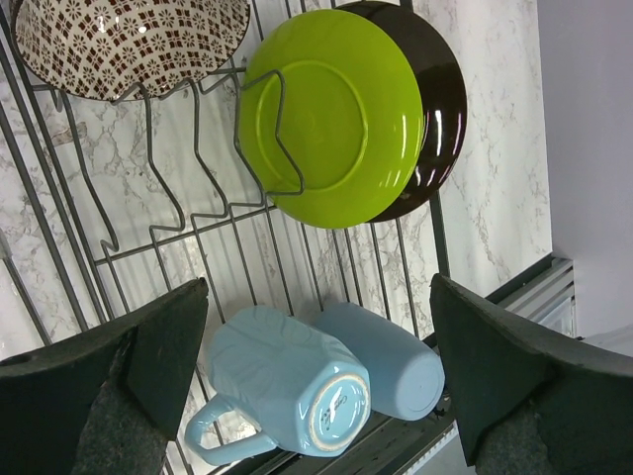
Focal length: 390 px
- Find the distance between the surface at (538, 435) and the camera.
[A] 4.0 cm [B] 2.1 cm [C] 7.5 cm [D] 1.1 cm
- [C]
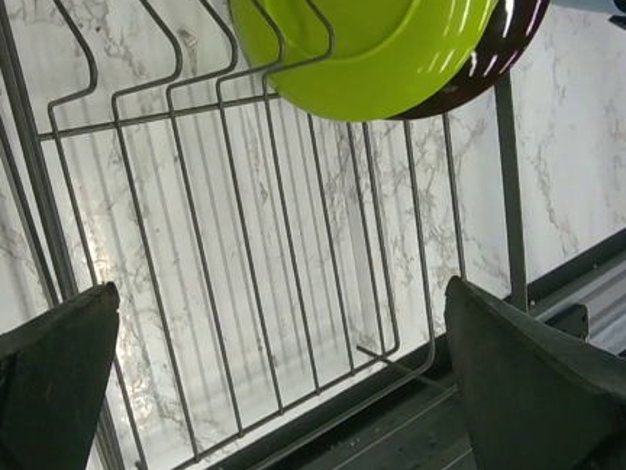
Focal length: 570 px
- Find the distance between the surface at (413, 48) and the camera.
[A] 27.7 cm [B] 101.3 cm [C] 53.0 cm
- [A]
